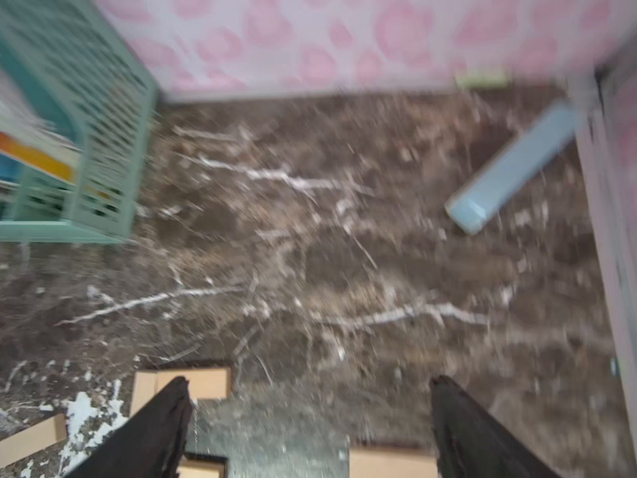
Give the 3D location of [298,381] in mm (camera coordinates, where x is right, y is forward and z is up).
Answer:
(-25, 321, -160)

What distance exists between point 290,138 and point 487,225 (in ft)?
0.94

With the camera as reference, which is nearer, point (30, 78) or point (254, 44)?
point (30, 78)

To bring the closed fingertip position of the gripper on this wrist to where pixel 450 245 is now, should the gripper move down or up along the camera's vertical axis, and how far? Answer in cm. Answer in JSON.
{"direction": "up", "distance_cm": 4.3}

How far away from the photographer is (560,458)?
11.17 inches

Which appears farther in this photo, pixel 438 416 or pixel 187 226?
pixel 187 226

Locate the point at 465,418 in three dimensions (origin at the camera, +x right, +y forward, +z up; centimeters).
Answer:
(4.1, 7.6, -4.7)

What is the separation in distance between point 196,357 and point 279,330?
0.11 m

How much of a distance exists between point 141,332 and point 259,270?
0.18 m

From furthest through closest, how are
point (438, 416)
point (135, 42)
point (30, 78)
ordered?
point (135, 42), point (30, 78), point (438, 416)

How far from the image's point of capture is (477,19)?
1.109ft

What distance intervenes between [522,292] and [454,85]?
0.907 ft

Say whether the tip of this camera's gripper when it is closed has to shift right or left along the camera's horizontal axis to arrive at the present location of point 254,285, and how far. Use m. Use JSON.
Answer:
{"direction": "left", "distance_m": 0.083}

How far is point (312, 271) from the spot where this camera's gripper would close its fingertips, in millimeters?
254

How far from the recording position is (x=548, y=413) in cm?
29.3

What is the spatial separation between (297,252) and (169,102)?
0.32 metres

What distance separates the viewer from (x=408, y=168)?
0.37 metres

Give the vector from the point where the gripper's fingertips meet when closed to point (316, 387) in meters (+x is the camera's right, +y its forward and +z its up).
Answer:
(0.000, 0.223, -0.114)

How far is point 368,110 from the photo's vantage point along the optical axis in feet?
1.30

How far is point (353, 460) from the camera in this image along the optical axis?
288mm

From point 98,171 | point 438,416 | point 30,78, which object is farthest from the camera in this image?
point 98,171

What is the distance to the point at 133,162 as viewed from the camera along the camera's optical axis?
0.39 m

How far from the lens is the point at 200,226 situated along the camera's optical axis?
378mm

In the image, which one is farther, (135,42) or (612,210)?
(135,42)

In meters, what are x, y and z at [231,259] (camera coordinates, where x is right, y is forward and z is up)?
(-0.119, 0.362, -0.026)

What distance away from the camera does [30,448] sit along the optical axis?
1.075 ft

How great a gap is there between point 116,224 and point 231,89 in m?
0.26
